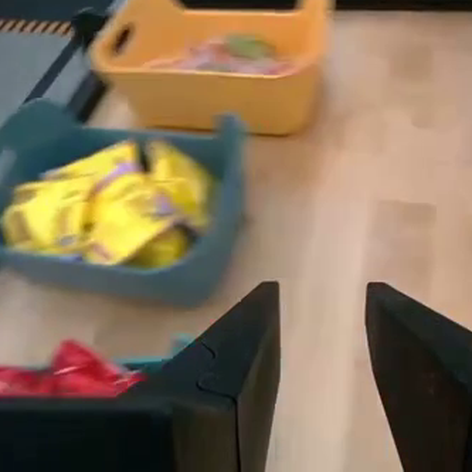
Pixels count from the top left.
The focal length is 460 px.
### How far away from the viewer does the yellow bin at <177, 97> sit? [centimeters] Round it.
41 cm

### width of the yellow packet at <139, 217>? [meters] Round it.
0.06 m

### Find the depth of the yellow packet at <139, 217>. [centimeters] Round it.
34 cm

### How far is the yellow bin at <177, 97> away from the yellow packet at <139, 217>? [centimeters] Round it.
13 cm

